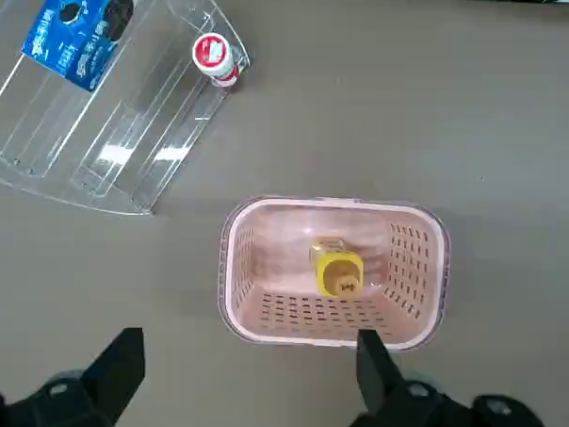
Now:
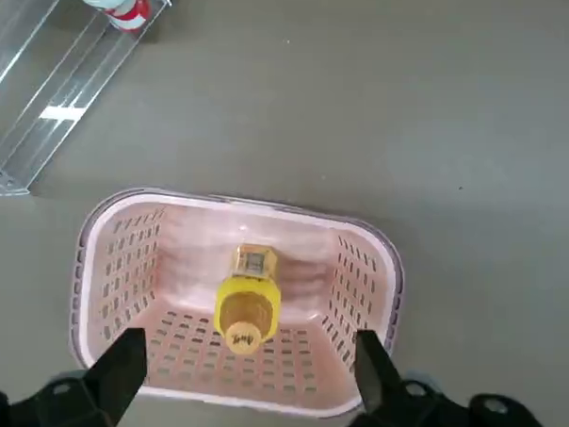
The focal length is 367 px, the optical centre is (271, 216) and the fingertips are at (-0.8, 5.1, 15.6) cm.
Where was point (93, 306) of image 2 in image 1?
[232, 281]
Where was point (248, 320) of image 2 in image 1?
[348, 274]
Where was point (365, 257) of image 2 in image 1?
[417, 233]
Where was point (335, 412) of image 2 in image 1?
[412, 343]
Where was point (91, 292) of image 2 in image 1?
[232, 270]
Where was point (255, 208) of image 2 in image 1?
[341, 203]
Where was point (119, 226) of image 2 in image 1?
[243, 224]
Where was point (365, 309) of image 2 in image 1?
[422, 271]
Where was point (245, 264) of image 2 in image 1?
[328, 247]
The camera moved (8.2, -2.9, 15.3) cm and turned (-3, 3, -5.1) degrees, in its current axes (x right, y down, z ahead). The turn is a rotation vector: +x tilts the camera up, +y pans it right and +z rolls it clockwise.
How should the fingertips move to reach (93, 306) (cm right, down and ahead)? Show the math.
In image 1: (232, 281)
Lens distortion: small
With the camera's turn undone = (232, 281) rotated by (3, -3, 5.1) degrees = (208, 257)
Shift in x = 208 - 93 = 115 px
Pixels from centre = 208 - 271 = -63 px
Depth = (focal length * move right - pixels from centre * move ahead) / shift = (367 * 8.2 - (-63) * 15.3) / 115 = (3009.4 - (-963.9)) / 115 = 3973.3 / 115 = 34.6 cm
Right of the camera ~ -16.9 cm
Down from the camera ~ 8.6 cm
Offset = (right, down, depth) - fingertips = (-16.9, 8.6, 34.6) - (-0.8, 5.1, 15.6) = (-16.1, 3.5, 19.0) cm
Between the fingers? no
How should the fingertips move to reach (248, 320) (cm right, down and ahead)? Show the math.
In image 1: (348, 274)
Lens distortion: small
With the camera's turn undone = (348, 274) rotated by (3, -3, 5.1) degrees = (323, 260)
Shift in x = 323 - 248 = 75 px
Pixels from centre = 323 - 271 = 52 px
Depth = (focal length * move right - pixels from centre * move ahead) / shift = (367 * 8.2 - 52 * 15.3) / 75 = (3009.4 - 795.6) / 75 = 2213.8 / 75 = 29.5 cm
Right of the camera = (x - centre x) * depth / focal length = (248 - 271) * 29.5 / 367 = -1.8 cm
Down from the camera = (y - centre y) * depth / focal length = (320 - 216) * 29.5 / 367 = 8.4 cm
Offset = (right, down, depth) - fingertips = (-1.8, 8.4, 29.5) - (-0.8, 5.1, 15.6) = (-1.0, 3.3, 13.9) cm
Between the fingers? no
